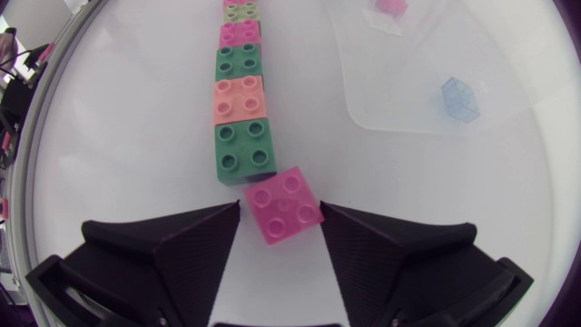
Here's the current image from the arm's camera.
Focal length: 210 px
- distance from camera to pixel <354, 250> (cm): 7
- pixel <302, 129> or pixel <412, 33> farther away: pixel <412, 33>
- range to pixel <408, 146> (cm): 13
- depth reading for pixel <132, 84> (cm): 15
